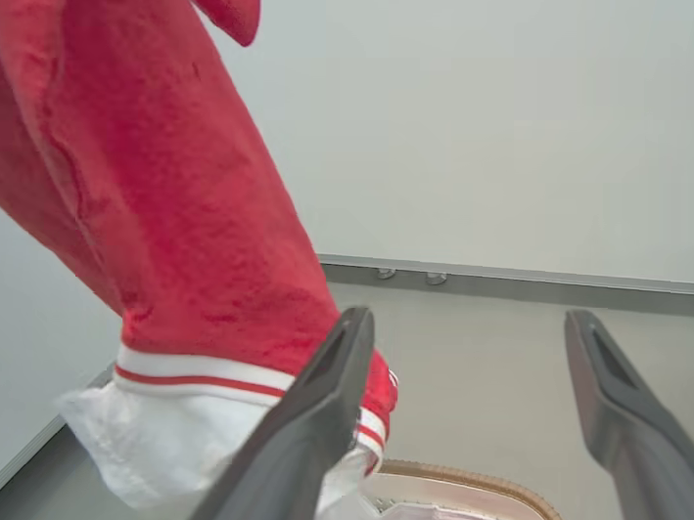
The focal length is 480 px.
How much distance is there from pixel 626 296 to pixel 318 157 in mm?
567

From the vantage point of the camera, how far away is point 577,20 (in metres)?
0.538

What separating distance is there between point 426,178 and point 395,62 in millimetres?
164

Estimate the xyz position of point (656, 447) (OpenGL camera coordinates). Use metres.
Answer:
(0.046, -0.028, -0.062)

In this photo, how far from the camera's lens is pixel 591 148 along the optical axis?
1.968 feet

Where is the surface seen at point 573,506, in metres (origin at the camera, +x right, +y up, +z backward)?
(0.261, -0.289, -0.496)

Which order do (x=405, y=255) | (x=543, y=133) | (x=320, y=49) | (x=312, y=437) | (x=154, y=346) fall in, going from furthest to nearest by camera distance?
(x=405, y=255) > (x=320, y=49) > (x=543, y=133) > (x=154, y=346) > (x=312, y=437)

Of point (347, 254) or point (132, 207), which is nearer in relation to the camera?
point (132, 207)

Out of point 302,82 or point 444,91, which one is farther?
point 302,82

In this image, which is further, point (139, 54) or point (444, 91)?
point (444, 91)

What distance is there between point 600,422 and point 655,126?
0.612 m

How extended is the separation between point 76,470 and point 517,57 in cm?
85.8

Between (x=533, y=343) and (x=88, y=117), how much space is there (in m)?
0.709

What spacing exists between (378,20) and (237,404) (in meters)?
0.597

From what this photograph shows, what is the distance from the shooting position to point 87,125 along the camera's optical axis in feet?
0.491

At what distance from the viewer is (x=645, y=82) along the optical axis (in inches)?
20.92

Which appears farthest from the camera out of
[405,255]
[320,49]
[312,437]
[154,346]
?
[405,255]

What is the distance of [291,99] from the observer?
2.558 feet

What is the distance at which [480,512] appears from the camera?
0.407m

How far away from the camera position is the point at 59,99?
5.59 inches

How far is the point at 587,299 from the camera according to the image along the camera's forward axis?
77.2cm

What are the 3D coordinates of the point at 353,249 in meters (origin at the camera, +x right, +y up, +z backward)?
(0.015, 0.019, -0.894)

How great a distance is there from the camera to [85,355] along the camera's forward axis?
0.763 meters
